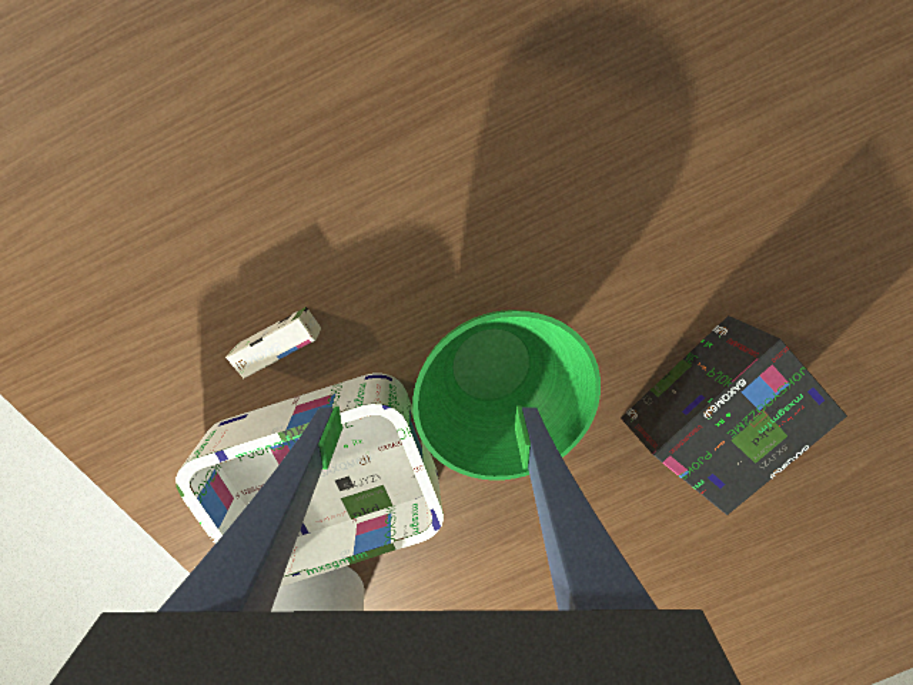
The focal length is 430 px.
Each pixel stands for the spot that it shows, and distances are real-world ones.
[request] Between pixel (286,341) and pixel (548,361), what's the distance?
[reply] 16.6cm
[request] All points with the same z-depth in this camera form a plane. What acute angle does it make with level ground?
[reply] 23 degrees
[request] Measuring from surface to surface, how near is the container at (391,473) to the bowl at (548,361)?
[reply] 1.1cm
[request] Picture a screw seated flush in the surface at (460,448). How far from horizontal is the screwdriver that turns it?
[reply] 22 degrees
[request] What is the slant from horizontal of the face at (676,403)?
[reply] 90 degrees
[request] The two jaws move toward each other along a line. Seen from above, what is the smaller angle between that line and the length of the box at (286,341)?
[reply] 27 degrees
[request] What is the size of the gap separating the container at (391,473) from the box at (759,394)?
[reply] 14.8cm
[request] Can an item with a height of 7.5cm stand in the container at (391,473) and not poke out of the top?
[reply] No
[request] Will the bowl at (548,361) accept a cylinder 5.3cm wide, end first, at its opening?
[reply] Yes
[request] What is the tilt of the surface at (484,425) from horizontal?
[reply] 59 degrees
